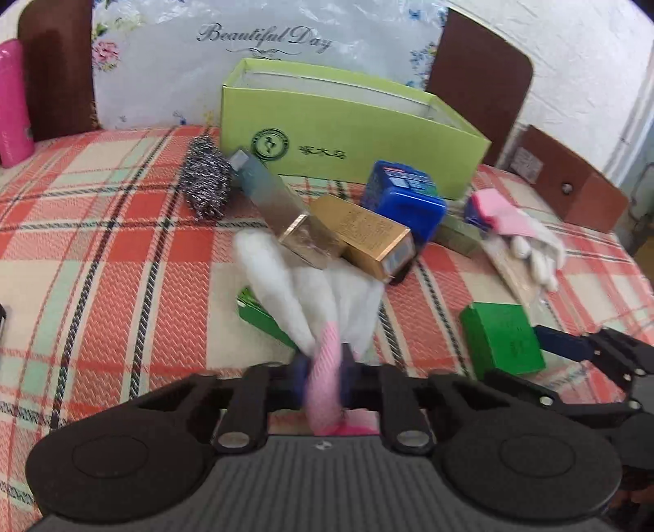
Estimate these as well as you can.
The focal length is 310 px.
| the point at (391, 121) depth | 25 cm |
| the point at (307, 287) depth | 15 cm |
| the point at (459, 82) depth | 37 cm |
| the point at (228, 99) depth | 22 cm |
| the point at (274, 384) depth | 9 cm |
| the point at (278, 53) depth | 31 cm |
